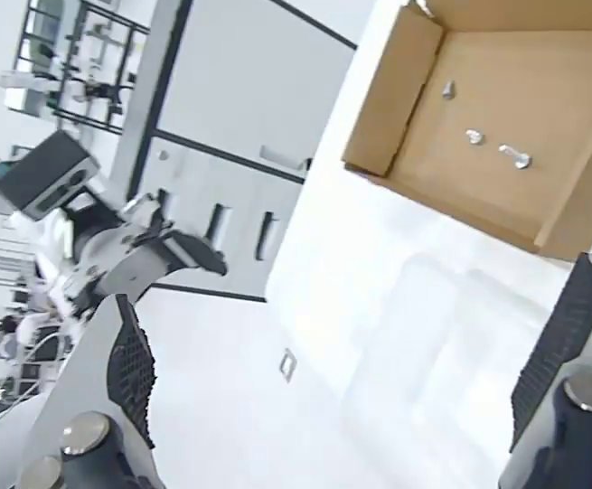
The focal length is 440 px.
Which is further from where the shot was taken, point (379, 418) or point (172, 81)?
point (172, 81)

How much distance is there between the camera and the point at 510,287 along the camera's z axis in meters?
0.40

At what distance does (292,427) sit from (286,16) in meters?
1.56

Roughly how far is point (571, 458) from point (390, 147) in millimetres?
545

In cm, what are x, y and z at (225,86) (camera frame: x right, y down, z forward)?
(-16.3, -34.1, 99.2)

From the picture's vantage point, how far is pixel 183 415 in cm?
302.1

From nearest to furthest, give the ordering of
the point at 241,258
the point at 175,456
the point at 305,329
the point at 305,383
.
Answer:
the point at 305,329 < the point at 241,258 < the point at 305,383 < the point at 175,456

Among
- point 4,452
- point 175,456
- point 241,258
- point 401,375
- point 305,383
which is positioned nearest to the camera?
point 401,375

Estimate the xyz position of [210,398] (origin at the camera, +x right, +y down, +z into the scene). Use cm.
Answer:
(-55.7, 94.9, 268.9)

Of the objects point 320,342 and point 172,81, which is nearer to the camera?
point 320,342

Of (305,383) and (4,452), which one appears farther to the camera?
(305,383)

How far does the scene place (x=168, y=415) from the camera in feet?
10.71

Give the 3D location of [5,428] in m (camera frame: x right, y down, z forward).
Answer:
(-0.364, 0.231, 0.565)

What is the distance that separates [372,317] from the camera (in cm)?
56.9

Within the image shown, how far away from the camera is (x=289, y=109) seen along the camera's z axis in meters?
1.08

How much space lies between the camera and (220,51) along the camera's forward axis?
0.97 metres

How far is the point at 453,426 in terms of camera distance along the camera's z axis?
419 millimetres

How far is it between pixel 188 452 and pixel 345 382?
2613 mm

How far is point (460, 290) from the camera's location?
1.473 ft

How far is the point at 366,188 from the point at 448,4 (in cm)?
25.8

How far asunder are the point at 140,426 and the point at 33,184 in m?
0.31

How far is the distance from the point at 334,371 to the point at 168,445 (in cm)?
297.7

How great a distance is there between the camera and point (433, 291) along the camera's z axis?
19.01 inches
